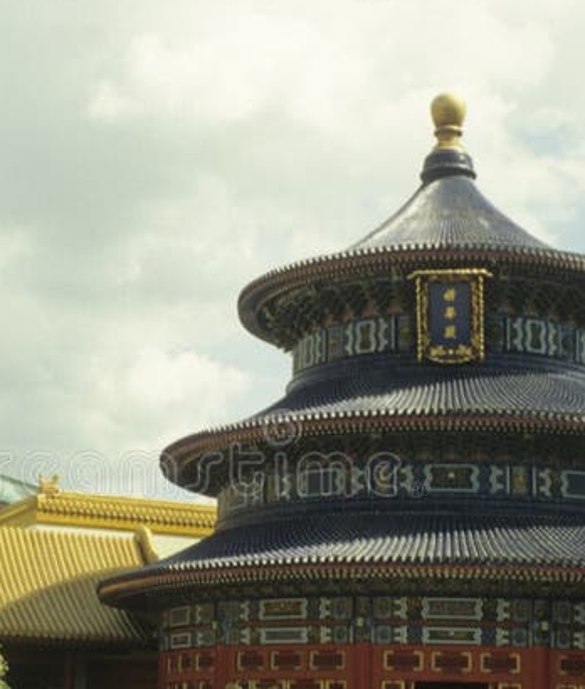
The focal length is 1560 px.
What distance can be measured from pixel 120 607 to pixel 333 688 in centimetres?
861

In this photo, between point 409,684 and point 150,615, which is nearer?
point 409,684

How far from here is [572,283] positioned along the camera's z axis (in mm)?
40720

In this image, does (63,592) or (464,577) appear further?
(63,592)

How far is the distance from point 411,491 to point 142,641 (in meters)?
9.85

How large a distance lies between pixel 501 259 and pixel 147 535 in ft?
54.7

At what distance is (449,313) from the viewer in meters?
39.7

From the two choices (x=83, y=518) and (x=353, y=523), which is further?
(x=83, y=518)

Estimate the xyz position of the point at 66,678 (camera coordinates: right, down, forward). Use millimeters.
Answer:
(-6344, 9384, 43177)

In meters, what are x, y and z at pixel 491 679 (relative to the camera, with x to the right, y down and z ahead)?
(4.44, 7.48, 34.79)

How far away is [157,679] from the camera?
42.9 meters

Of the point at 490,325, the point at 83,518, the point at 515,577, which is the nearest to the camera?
the point at 515,577

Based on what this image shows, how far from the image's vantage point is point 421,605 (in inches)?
1393

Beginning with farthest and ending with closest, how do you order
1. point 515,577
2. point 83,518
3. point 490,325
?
point 83,518, point 490,325, point 515,577

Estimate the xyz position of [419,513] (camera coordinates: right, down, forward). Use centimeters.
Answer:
(297, 397, 3678)

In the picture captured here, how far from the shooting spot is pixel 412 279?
4006 centimetres

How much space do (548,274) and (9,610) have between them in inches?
675

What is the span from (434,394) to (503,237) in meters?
5.79

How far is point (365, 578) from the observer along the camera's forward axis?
3471 centimetres

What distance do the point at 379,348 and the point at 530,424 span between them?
5968mm

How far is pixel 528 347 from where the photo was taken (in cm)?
4056

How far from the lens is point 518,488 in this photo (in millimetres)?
37456

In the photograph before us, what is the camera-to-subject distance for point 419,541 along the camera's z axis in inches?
1370
